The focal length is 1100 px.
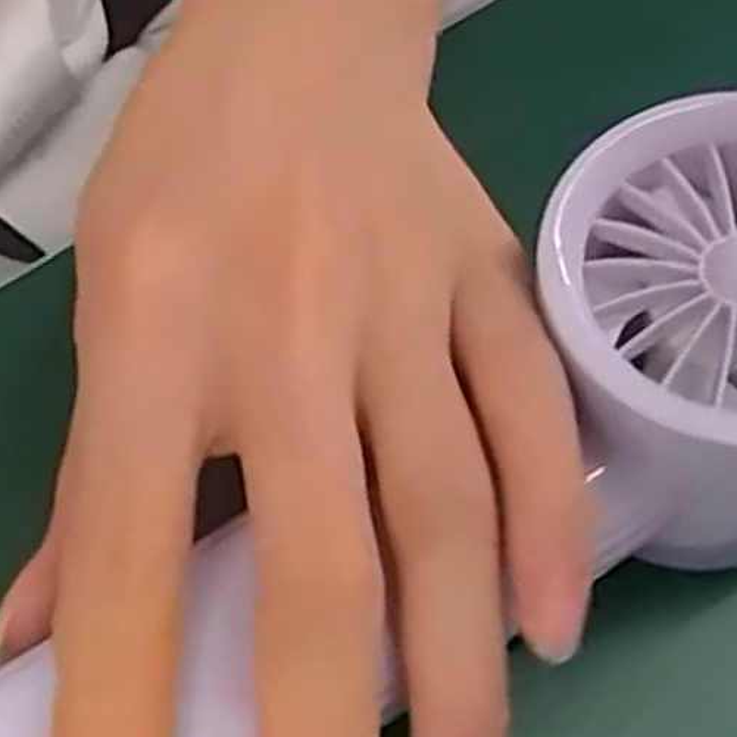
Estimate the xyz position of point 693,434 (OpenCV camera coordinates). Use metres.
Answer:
(0.047, 0.010, 0.156)

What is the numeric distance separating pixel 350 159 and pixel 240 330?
0.147ft

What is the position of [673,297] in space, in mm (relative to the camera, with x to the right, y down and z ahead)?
(49, -11, 175)

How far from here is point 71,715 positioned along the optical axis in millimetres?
149

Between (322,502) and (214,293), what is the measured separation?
0.115 ft

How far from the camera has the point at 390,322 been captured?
0.170 meters

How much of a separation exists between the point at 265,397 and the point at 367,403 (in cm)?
1.5

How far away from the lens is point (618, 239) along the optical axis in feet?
0.597

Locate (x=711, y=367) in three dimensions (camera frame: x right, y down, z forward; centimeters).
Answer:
(5.3, 0.0, 16.8)

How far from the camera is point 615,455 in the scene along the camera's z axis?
16.5cm

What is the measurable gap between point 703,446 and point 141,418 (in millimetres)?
81

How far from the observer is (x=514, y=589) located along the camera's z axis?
154mm

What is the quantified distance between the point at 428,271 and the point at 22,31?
169 mm

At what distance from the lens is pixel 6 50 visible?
0.958 ft

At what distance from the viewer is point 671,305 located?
17.5 cm

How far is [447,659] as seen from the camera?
0.502 feet

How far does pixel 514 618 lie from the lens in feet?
0.506
